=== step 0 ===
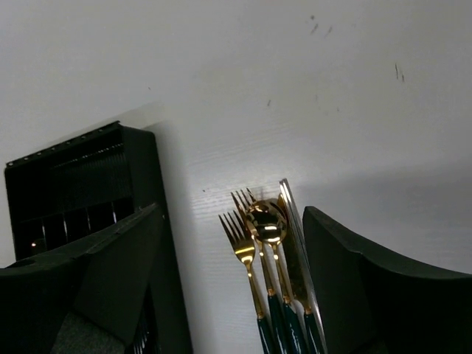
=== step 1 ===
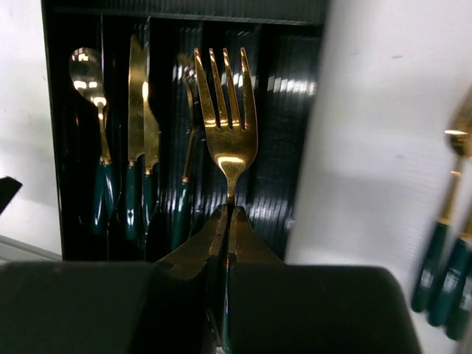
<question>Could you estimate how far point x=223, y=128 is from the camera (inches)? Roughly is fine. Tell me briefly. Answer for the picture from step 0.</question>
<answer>About 12 in.</answer>
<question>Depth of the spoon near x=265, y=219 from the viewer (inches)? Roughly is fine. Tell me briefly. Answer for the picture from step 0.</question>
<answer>The spoon near x=265, y=219 sits about 10 in away.</answer>
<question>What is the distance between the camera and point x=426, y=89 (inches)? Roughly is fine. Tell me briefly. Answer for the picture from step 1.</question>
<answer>That's 8 in.</answer>
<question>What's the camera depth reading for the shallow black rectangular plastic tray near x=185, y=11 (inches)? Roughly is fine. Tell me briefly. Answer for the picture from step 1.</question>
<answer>The depth is 8 in.</answer>
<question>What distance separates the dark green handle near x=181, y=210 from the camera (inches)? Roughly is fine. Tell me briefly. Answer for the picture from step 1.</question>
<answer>I'd estimate 11 in.</answer>
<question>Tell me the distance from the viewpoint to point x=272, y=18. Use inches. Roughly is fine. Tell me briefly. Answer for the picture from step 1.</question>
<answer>7 in.</answer>
